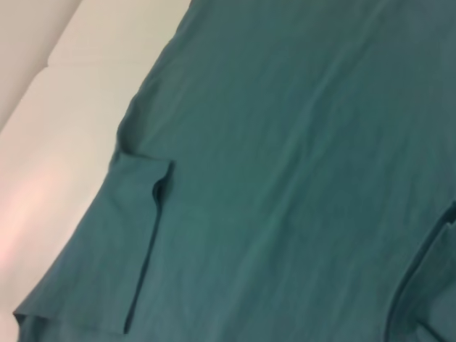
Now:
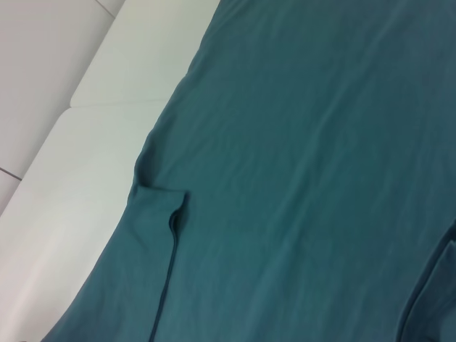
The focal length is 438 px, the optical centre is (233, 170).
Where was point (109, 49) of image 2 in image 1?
[90, 5]
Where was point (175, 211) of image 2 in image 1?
[158, 180]
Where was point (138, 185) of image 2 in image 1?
[120, 151]
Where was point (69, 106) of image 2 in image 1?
[47, 65]
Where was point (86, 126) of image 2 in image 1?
[65, 86]
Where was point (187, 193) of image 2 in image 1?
[172, 162]
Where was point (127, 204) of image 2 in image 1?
[108, 171]
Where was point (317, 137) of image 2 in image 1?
[311, 110]
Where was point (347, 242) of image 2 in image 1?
[338, 219]
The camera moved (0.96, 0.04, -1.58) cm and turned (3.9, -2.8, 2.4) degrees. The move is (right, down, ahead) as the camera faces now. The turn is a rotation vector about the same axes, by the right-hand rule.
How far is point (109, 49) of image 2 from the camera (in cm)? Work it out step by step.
Match in image 1: (90, 5)
Lens distortion: small
With the camera's turn undone = (90, 5) rotated by (-3.9, 2.8, -2.4) degrees = (110, 46)
Parallax in y = 46 − 49 = -3 px, too small to triangulate
Depth ≈ 85.0 cm
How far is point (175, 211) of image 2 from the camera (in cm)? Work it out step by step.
Match in image 1: (158, 180)
Lens distortion: small
With the camera's turn undone = (158, 180) rotated by (-3.9, 2.8, -2.4) degrees = (181, 212)
Parallax in x = 181 − 175 = 6 px, too small to triangulate
Depth ≈ 49.4 cm
